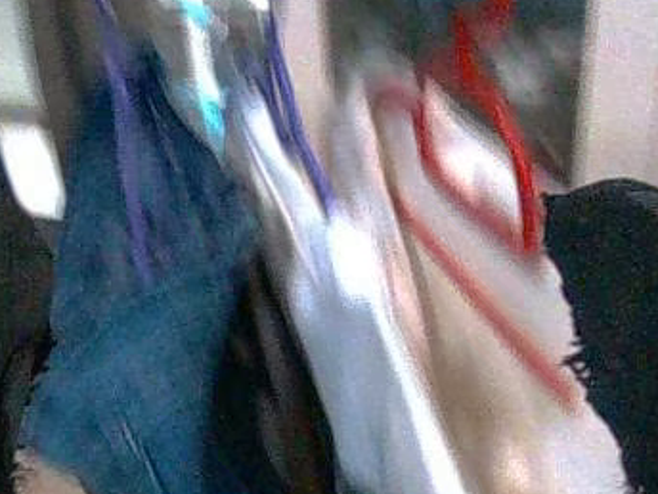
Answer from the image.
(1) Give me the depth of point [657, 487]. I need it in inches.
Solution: 3.5
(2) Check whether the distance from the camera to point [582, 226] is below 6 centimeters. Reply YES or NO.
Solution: NO
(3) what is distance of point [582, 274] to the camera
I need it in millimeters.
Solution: 100
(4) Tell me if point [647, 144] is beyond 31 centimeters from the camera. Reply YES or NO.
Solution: YES
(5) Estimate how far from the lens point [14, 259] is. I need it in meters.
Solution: 0.085
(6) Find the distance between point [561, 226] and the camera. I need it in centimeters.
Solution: 10.7
